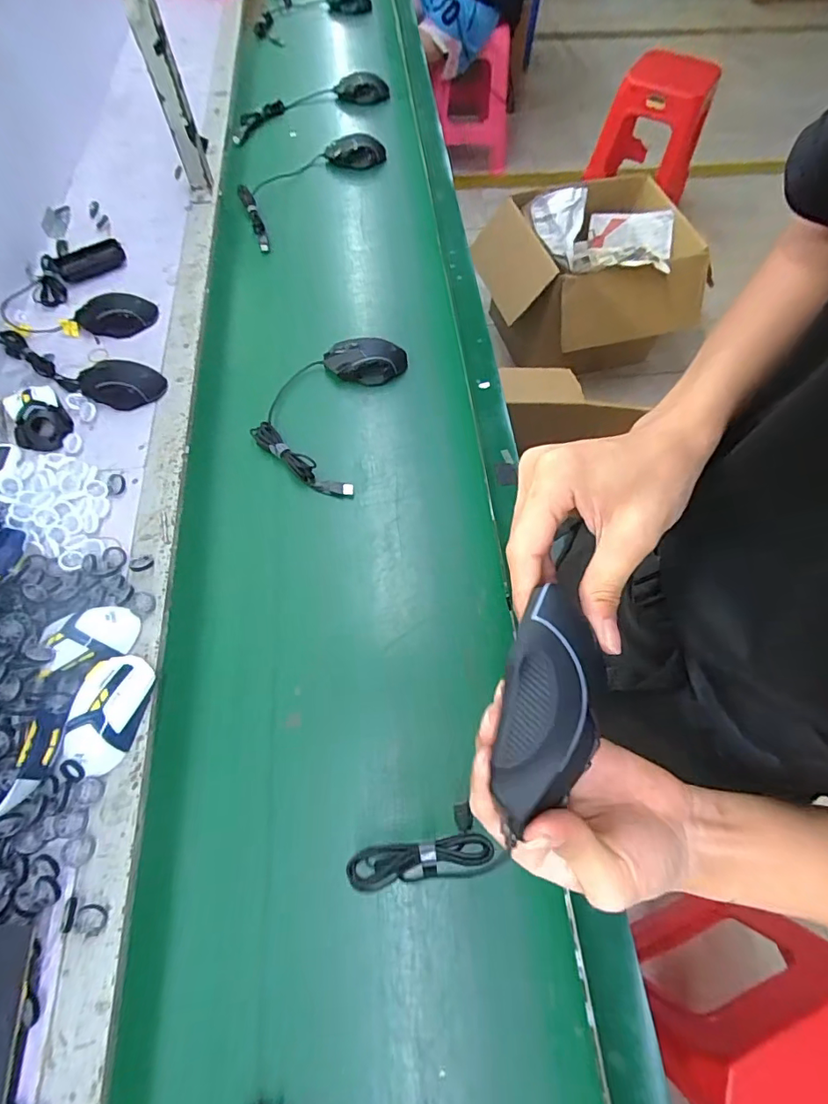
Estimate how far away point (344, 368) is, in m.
0.672
